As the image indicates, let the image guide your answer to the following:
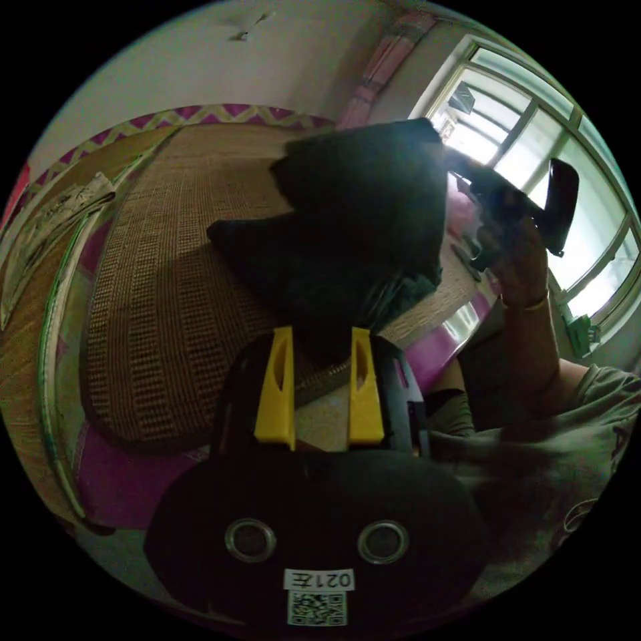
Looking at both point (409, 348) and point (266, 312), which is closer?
point (266, 312)

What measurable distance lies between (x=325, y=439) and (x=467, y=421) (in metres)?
0.444

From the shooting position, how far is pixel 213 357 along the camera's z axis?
0.156m

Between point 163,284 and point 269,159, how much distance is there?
57.6 cm

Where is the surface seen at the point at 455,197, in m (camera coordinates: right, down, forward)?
(0.676, -0.664, 0.699)

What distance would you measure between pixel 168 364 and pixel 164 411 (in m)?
0.043

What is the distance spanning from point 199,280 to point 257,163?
1.617ft

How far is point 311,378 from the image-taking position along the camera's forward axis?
0.618 ft

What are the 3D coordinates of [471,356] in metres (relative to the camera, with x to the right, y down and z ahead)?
(0.977, 0.202, 1.025)

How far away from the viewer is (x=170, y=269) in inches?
7.00

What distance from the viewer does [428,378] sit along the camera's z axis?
0.254m

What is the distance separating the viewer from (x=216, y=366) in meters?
0.153

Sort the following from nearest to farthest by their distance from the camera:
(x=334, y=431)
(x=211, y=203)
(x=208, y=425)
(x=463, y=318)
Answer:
(x=208, y=425) < (x=334, y=431) < (x=211, y=203) < (x=463, y=318)

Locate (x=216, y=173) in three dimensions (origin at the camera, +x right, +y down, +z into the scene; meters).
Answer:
(-0.265, -0.370, 0.321)

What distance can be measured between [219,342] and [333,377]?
12.2 cm

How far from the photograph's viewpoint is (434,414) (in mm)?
387

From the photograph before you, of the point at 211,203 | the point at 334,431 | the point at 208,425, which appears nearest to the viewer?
the point at 208,425

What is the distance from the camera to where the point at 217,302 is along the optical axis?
18.3 centimetres

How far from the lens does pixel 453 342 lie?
0.313 metres

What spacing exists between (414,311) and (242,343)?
10.57 inches

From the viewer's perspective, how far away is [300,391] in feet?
0.588

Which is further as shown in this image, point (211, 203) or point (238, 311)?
point (211, 203)

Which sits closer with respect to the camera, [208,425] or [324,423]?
[208,425]
